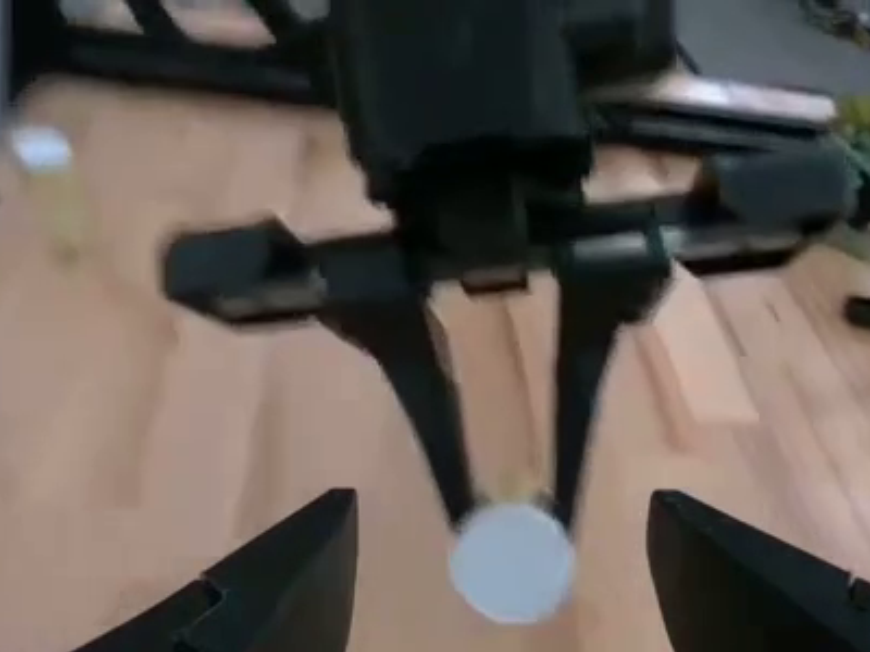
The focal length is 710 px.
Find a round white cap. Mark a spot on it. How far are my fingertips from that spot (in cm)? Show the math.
Where the fingertips would meet: at (518, 516), depth: about 10.9 cm
Round white cap: at (42, 148), depth: about 36.2 cm
Ahead = object depth - fingertip depth = 36.2 - 10.9 = 25.3 cm
Right of the fingertips: about -22.2 cm
Down from the fingertips: about -14.7 cm
Straight-line distance = sqrt(ahead^2 + right^2 + down^2) = sqrt(25.3^2 + (-22.2)^2 + (-14.7)^2) = 36.7 cm
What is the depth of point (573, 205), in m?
0.190
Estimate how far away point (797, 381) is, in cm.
42.2
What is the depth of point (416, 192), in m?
0.182
